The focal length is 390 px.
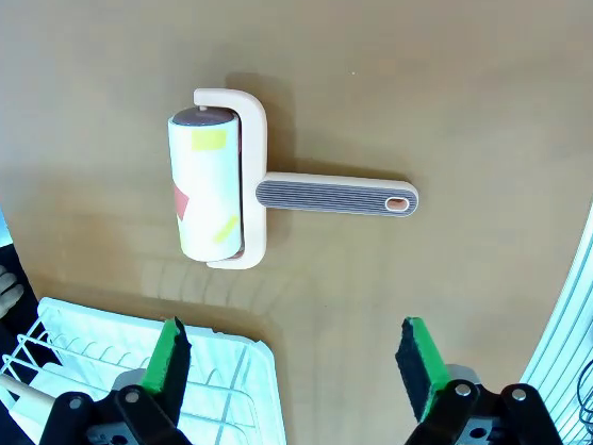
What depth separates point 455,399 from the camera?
0.092 metres

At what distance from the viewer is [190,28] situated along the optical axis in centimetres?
23.9

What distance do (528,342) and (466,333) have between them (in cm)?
7.1

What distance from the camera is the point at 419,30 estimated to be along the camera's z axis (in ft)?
0.701

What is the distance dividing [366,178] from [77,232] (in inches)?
11.55

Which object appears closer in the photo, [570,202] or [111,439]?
[111,439]

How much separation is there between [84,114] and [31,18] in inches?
4.31

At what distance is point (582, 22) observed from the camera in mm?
182

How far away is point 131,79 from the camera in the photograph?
0.869 ft

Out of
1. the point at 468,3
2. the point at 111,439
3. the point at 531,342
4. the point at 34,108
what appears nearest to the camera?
the point at 111,439

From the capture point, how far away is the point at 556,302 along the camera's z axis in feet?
0.964

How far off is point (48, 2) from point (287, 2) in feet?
0.691

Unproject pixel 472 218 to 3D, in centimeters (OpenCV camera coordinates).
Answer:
(13.2, -0.3, 27.0)

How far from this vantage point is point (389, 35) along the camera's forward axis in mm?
220

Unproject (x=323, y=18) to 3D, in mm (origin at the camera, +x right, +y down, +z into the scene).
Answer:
(16, -130, 222)

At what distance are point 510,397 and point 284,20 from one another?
237mm

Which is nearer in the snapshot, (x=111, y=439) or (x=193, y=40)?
(x=111, y=439)

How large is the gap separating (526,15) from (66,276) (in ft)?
1.657

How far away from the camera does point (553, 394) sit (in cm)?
48.2

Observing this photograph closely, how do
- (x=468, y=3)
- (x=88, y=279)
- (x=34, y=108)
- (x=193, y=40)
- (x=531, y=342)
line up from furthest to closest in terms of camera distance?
1. (x=88, y=279)
2. (x=531, y=342)
3. (x=34, y=108)
4. (x=193, y=40)
5. (x=468, y=3)

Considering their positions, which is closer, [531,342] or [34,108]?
[34,108]

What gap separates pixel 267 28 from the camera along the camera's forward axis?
0.759ft

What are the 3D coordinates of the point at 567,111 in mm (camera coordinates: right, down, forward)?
(190, -78, 215)
